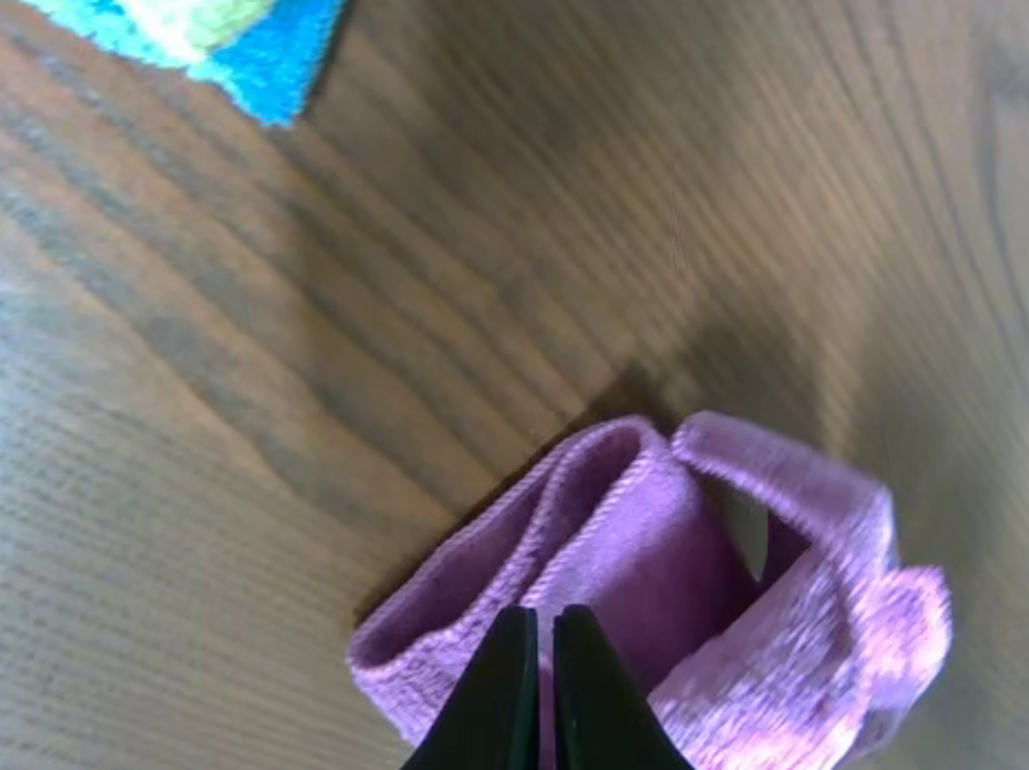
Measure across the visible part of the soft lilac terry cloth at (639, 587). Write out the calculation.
Real size ~ 12.6 cm
Opposite edges: (429, 559), (947, 628)
Apparent size = sqrt((947 - 429)**2 + (628 - 559)**2) = 523 px
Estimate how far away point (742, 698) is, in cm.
14.9
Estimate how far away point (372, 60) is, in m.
0.158
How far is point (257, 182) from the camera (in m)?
0.152
